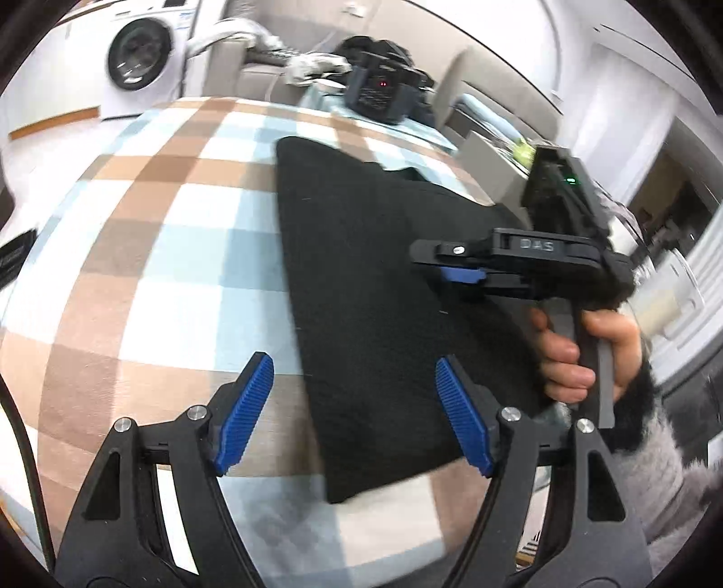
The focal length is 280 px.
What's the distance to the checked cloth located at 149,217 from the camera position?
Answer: Its depth is about 19.2 centimetres.
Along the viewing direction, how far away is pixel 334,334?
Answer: Approximately 17.4 centimetres.
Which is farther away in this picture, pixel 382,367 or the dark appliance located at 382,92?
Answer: The dark appliance located at 382,92 sits farther back.
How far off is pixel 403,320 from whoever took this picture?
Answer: The depth is 20.0 centimetres.
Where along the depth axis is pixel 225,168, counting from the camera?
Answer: It's about 27.2 centimetres away.
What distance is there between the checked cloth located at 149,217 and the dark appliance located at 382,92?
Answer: About 91.1 centimetres.
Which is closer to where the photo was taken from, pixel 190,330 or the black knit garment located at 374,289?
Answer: Pixel 190,330.
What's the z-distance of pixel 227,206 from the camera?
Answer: It's roughly 23.5 centimetres from the lens.
